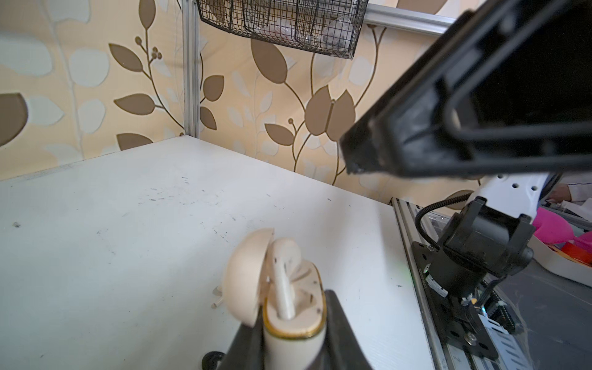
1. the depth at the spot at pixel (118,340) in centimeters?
~20.3 centimeters.
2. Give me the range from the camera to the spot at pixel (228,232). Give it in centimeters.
~36.0 centimeters.
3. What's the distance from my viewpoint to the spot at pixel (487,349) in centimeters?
~27.0 centimeters.
